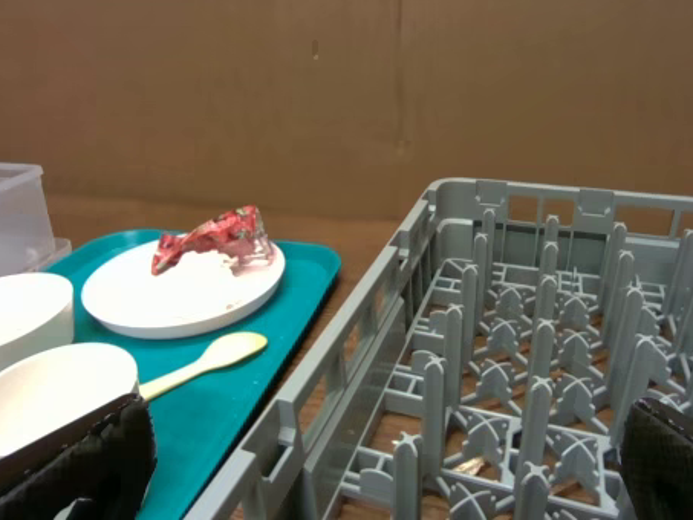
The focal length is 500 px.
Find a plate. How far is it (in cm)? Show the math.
Location: (184, 303)
Opposite edges: (83, 288), (273, 292)
Size in pixels = sqrt((273 - 83)^2 + (292 - 288)^2) = 190 px
Actual size: about 18.1 cm
Distance = focal length * actual size / size in pixels = 500 * 18.1 / 190 = 47.6 cm
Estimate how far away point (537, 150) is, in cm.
56.6
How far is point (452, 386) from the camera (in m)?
0.32
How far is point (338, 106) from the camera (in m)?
0.61
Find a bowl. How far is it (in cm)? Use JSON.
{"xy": [65, 381], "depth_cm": 26.2}
